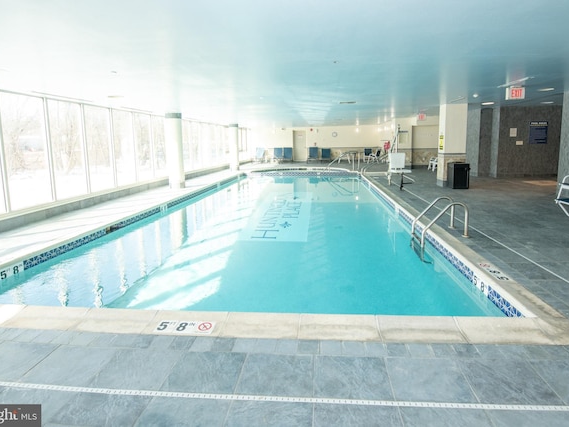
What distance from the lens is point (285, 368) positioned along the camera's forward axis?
219 cm

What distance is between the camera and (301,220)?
7.61m

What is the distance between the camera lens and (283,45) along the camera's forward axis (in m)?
3.88

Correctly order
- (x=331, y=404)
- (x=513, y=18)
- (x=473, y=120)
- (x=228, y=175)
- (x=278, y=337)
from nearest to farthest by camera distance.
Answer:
(x=331, y=404) < (x=278, y=337) < (x=513, y=18) < (x=473, y=120) < (x=228, y=175)

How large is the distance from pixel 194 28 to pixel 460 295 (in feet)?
11.5

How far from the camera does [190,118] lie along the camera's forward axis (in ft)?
45.5

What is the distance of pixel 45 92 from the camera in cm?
687

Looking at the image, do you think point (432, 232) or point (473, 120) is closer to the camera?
point (432, 232)

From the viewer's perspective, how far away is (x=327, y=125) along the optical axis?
67.5 feet

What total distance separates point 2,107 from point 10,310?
16.5 ft

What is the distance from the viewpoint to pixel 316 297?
4029mm

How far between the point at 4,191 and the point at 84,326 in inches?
186

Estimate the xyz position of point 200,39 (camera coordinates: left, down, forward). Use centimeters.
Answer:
(77, -159, 361)

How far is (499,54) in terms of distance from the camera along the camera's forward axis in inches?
170

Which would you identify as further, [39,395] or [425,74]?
[425,74]

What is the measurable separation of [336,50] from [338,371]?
3.24m

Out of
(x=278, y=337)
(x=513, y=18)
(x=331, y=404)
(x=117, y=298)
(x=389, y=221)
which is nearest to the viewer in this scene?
(x=331, y=404)

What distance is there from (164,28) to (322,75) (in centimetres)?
287

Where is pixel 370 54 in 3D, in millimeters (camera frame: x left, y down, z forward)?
(-951, -1755, 4311)

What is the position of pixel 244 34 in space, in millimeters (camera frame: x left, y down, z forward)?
(353, -1585, 3480)

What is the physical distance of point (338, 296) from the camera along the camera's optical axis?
405 cm

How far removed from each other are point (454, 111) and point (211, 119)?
8475mm

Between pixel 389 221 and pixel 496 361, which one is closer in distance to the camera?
pixel 496 361
